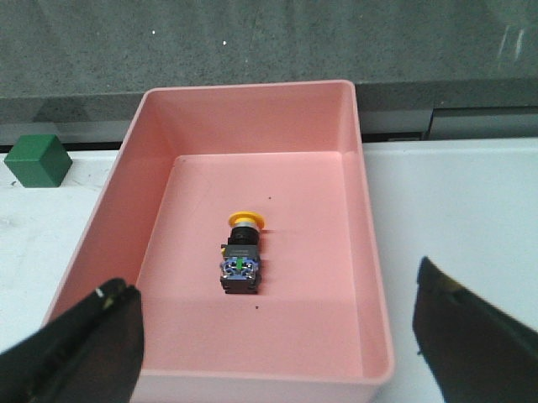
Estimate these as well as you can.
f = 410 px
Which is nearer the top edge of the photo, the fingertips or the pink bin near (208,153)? The pink bin near (208,153)
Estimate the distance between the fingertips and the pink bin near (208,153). About 43.5 centimetres
